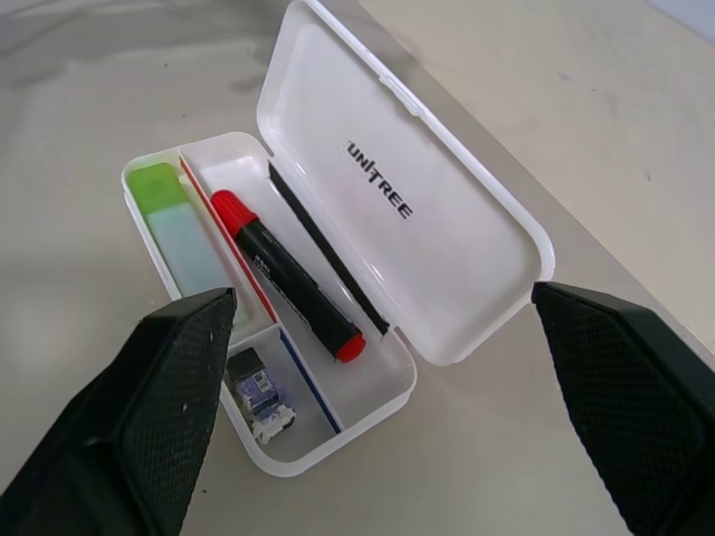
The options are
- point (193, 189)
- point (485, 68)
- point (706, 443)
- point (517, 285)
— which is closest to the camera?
point (706, 443)

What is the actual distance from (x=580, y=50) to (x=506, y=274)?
360mm

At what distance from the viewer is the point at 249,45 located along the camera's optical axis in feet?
1.18

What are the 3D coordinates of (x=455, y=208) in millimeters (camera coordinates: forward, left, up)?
(184, -43, 25)

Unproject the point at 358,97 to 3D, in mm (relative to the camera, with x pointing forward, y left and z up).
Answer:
(211, -3, 82)

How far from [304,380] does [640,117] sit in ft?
1.22

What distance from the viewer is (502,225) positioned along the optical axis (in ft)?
0.56

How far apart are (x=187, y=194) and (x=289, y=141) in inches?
2.82

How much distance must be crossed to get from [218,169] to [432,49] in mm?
232

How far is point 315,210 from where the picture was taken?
260mm

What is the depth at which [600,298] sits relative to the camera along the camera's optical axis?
83 mm

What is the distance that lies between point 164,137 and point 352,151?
14.8cm

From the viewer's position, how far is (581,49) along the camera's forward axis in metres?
0.42

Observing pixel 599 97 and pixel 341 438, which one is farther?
pixel 599 97

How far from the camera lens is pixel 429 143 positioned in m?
0.18

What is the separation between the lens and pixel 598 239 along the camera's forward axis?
0.31m

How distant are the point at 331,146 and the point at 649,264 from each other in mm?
233

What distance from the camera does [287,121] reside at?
0.888ft

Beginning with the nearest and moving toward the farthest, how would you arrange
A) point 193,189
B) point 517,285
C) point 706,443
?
point 706,443 < point 517,285 < point 193,189

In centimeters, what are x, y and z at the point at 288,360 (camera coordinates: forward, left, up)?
(22.4, 3.2, -4.7)

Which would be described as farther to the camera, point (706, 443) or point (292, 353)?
point (292, 353)

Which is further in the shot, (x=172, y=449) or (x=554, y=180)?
(x=554, y=180)

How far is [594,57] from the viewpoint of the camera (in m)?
0.42
